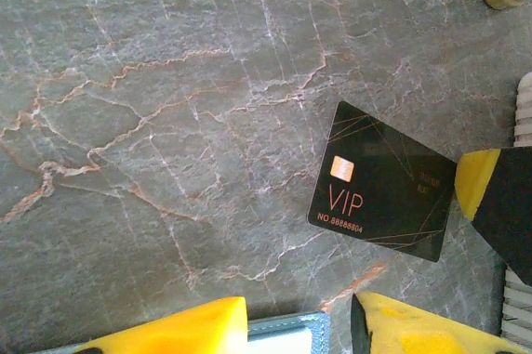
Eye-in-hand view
**Question:** After a vertical flip of this frame, where would the black VIP credit card seen at (385, 182) appear: left or right?
**Answer:** right

**Question:** If this photo were printed on thin paper and viewed from the back against a light, which side would the black VIP credit card seen at (385, 182) be on, right or left?
**Answer:** left

